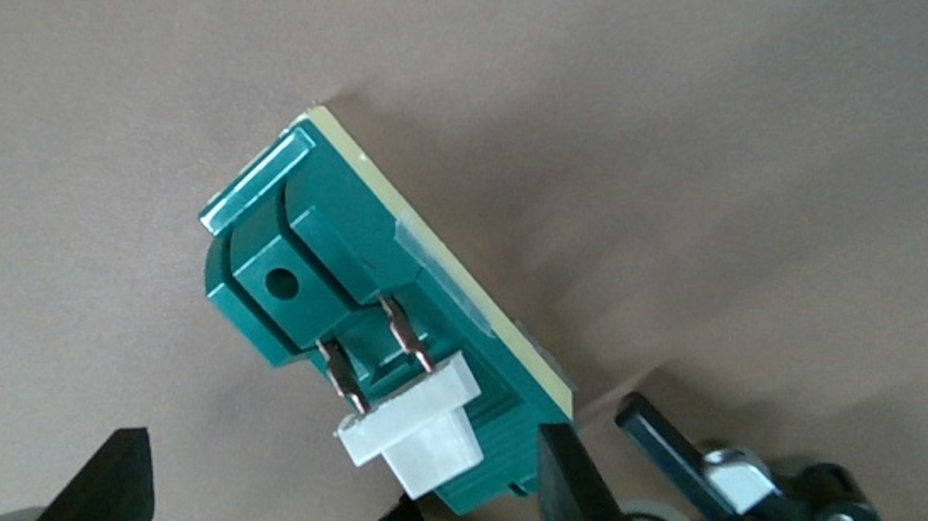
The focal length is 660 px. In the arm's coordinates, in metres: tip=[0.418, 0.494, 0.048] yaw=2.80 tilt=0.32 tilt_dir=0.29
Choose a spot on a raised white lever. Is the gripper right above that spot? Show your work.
Raised white lever: at (411, 443)
Going straight down, the gripper lands at: (349, 430)
Gap right in the picture ≈ 0.016 m
Gap up in the picture ≈ -0.003 m
Picture right, in the arm's axes = (cos(yaw), sin(yaw)) = (cos(2.80), sin(2.80)) = (-0.942, 0.335)
Picture up, in the arm's axes = (-sin(yaw), cos(yaw)) = (-0.335, -0.942)
Move = gap right × picture right + gap up × picture up = 0.016 × (-0.942, 0.335) + (-0.003) × (-0.335, -0.942) = (-0.014, 0.008) m
Target = tip + move = (0.418, 0.494) + (-0.014, 0.008) = (0.404, 0.502) m
Length of the move = √((-0.014)² + 0.008²) = 0.016 m
Lined up (within 0.02 m)? 0.016 < 0.02, so yes
